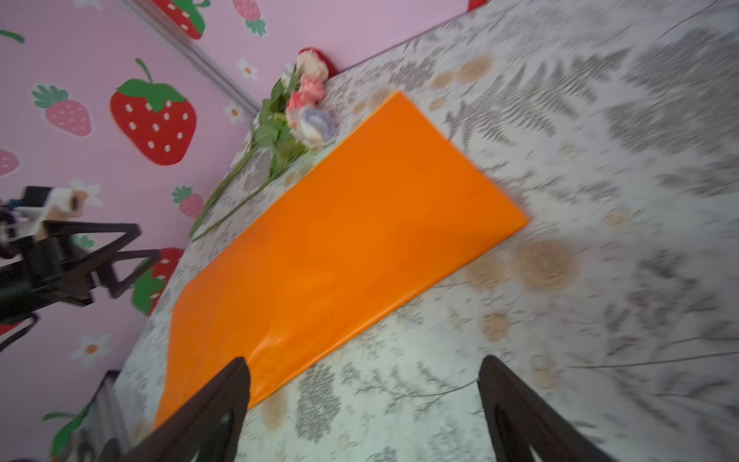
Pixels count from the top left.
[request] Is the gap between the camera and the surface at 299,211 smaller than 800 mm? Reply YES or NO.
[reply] YES
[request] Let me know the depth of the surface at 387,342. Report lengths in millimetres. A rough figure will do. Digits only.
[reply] 233
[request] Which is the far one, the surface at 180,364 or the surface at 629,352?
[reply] surface at 180,364
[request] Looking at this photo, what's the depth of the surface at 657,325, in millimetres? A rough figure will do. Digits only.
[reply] 144
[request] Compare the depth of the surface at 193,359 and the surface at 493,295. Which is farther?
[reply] surface at 193,359
